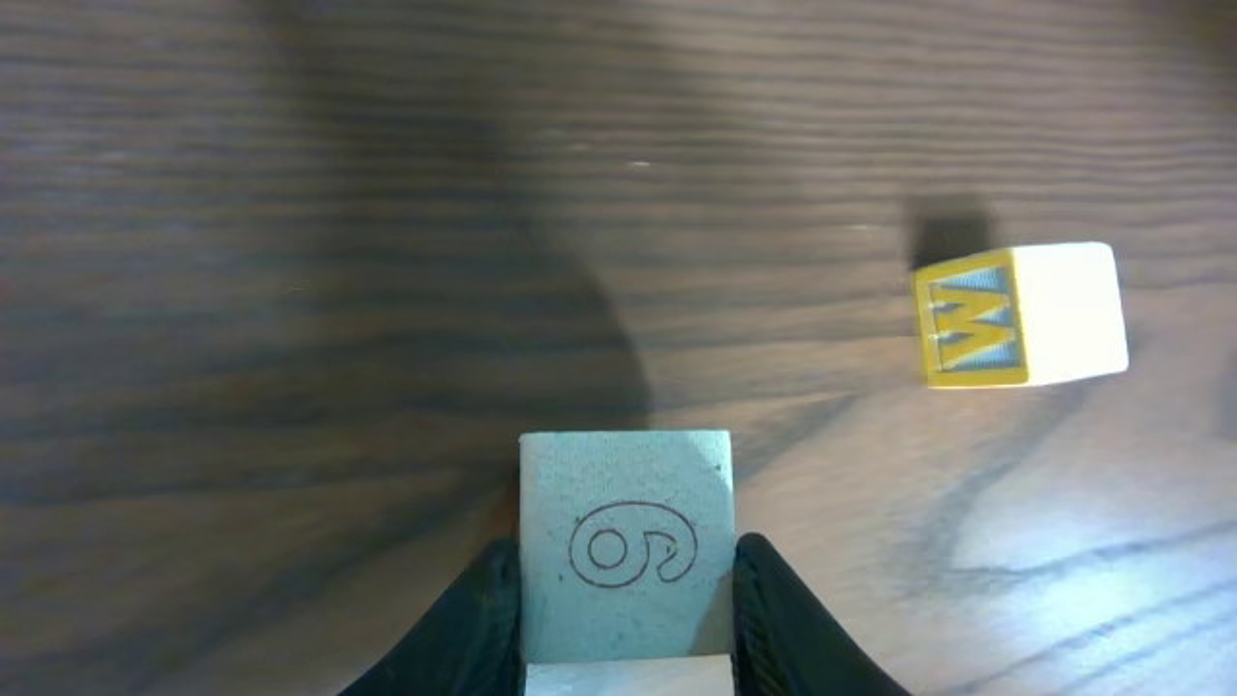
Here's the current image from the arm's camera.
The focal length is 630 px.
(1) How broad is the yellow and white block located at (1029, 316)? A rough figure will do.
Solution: Approx. 3 cm
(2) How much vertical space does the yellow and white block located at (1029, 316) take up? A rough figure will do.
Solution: Approx. 3 cm
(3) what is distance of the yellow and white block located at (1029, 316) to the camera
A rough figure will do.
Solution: Approx. 13 cm
